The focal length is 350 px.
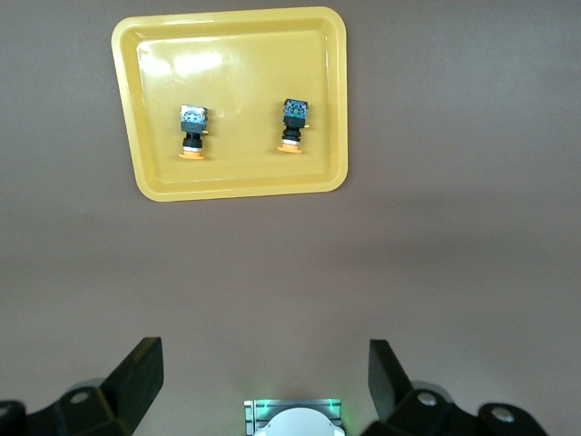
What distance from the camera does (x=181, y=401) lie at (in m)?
0.708

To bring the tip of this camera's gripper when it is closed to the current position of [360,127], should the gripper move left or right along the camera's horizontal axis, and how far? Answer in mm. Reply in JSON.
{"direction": "right", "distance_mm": 120}

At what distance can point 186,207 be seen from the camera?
59.4 cm

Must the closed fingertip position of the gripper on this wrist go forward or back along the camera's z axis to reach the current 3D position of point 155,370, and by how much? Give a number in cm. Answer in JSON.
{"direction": "back", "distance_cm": 2.0}

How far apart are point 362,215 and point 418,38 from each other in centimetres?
28.7

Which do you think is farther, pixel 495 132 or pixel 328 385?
pixel 328 385

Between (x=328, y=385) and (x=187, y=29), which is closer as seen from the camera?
(x=187, y=29)

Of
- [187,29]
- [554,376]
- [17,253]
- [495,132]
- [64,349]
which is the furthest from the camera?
[554,376]

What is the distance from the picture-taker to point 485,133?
0.569 m

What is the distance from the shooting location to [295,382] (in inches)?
27.59

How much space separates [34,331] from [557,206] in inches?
38.57

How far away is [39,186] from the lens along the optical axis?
1.893 feet

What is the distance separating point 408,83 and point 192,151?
1.156 feet

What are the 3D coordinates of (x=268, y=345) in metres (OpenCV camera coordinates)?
(-0.047, 0.243, 0.674)

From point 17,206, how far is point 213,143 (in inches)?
13.82

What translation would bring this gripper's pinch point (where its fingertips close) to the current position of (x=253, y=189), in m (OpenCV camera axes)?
(-0.052, -0.108, 0.401)

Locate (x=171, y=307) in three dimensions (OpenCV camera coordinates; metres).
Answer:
(-0.225, 0.163, 0.647)

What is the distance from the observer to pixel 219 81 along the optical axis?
1.769 feet

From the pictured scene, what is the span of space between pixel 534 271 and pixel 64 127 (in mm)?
847

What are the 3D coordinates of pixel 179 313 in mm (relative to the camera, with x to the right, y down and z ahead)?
(-211, 175, 651)

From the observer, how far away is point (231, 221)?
0.602m

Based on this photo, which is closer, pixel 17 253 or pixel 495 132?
pixel 495 132

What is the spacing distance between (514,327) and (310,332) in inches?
15.63

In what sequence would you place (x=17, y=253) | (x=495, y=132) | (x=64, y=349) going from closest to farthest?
(x=495, y=132) < (x=17, y=253) < (x=64, y=349)

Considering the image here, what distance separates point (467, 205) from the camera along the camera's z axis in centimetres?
60.3

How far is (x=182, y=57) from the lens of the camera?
52.8cm

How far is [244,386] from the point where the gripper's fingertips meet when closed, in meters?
0.610
